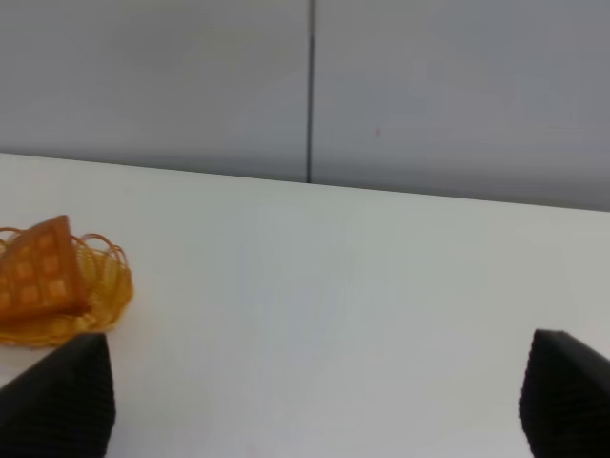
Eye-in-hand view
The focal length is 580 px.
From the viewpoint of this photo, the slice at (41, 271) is 19.6 inches away.
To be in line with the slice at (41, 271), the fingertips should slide 8.6 inches to the left.
